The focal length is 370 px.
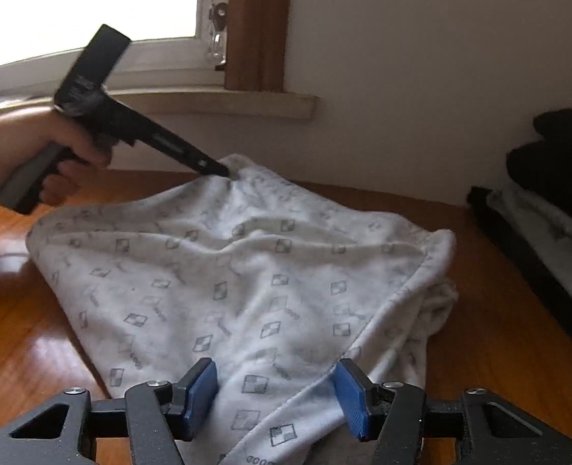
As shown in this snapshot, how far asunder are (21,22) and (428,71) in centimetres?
67.5

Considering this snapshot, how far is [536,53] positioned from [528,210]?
211mm

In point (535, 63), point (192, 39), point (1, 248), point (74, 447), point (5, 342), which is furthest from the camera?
point (192, 39)

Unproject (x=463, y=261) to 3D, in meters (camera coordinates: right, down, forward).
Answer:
(0.178, 0.025, 0.352)

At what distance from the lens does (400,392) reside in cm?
8.7

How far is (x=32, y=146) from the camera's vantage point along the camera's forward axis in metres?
0.24

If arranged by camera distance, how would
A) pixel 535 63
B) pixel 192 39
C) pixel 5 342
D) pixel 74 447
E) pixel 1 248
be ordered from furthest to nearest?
1. pixel 192 39
2. pixel 535 63
3. pixel 1 248
4. pixel 5 342
5. pixel 74 447

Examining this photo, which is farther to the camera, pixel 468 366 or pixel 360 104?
pixel 360 104

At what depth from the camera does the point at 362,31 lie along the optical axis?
40.8 centimetres

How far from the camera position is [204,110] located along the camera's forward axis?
44.2 centimetres

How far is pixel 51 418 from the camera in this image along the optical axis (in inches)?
2.67

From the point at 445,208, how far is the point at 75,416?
19.15 inches

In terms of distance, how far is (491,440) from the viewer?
2.33 inches

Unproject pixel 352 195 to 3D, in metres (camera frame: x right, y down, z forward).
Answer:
(0.083, -0.047, 0.470)

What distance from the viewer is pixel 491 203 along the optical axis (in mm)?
447

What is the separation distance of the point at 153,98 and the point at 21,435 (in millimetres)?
452

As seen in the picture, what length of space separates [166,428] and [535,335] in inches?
11.71

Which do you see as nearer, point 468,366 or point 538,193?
point 468,366

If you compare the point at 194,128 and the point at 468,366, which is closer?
the point at 468,366

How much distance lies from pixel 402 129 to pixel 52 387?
443mm

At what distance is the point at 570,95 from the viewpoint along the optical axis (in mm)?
386

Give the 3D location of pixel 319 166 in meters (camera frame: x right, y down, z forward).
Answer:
(0.043, -0.085, 0.481)

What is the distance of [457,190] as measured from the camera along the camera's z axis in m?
0.47
